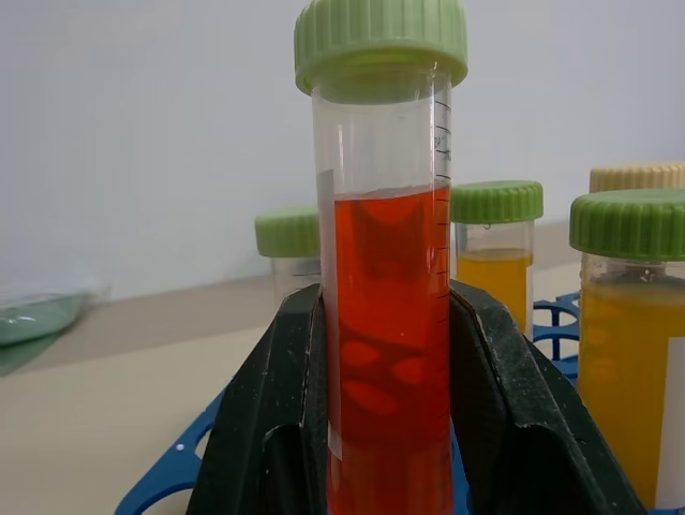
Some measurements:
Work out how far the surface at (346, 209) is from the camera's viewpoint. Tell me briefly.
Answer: The estimated depth of the surface at (346, 209) from the camera is 3.2in.
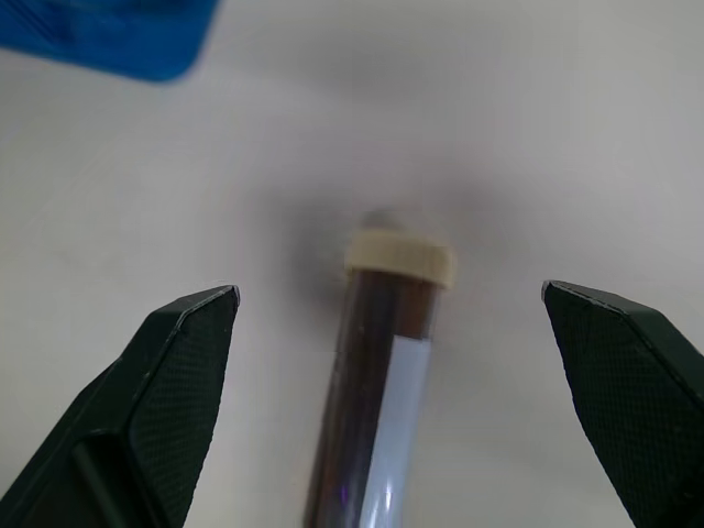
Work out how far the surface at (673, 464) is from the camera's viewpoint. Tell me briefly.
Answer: The estimated depth of the surface at (673, 464) from the camera is 2.4in.
